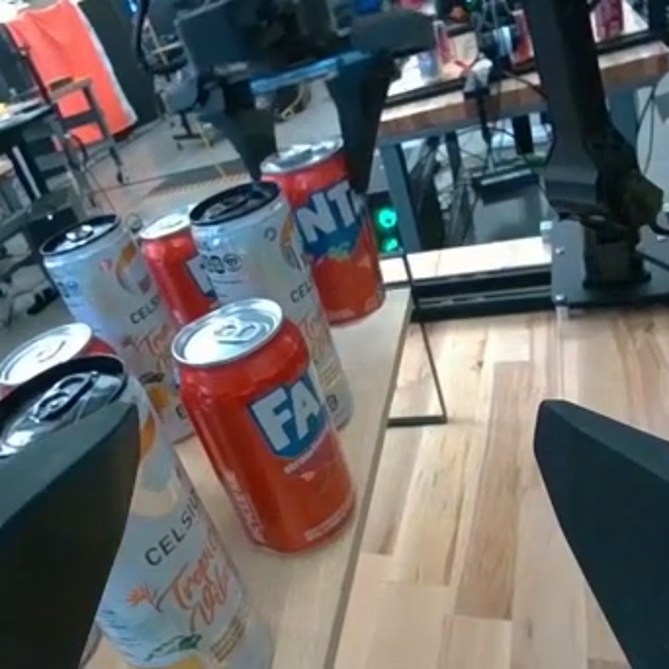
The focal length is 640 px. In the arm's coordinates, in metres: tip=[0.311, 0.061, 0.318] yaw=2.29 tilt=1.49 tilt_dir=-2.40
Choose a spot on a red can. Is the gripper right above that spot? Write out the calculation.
Red can: pixel (265, 431)
Going straight down, the gripper lands: below the image
Error right in the image ≈ -0.050 m
Error up in the image ≈ 0.145 m
Image right, in the arm's axes = (cos(yaw), sin(yaw)) = (cos(2.29), sin(2.29)) = (-0.659, 0.752)
Image up, in the arm's axes = (-sin(yaw), cos(yaw)) = (-0.752, -0.659)
Move = error right × image right + error up × image up = -0.050 × (-0.659, 0.752) + 0.145 × (-0.752, -0.659) = (-0.076, -0.133) m
New position = tip + move = (0.311, 0.061) + (-0.076, -0.133) = (0.235, -0.072) m
Distance to move = √((-0.076)² + (-0.133)²) = 0.153 m
Lined up (within 0.02 m)? 0.153 ≥ 0.02, so no
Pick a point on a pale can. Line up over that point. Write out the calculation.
Pale can: pixel (180, 554)
Going straight down, the gripper lands: below the image
Error right in the image ≈ -0.079 m
Error up in the image ≈ 0.078 m
Image right, in the arm's axes = (cos(yaw), sin(yaw)) = (cos(2.29), sin(2.29)) = (-0.659, 0.752)
Image up, in the arm's axes = (-sin(yaw), cos(yaw)) = (-0.752, -0.659)
Move = error right × image right + error up × image up = -0.079 × (-0.659, 0.752) + 0.078 × (-0.752, -0.659) = (-0.007, -0.111) m
New position = tip + move = (0.311, 0.061) + (-0.007, -0.111) = (0.304, -0.050) m
Distance to move = √((-0.007)² + (-0.111)²) = 0.111 m
Lined up before moving (within 0.02 m)? 0.111 ≥ 0.02, so no
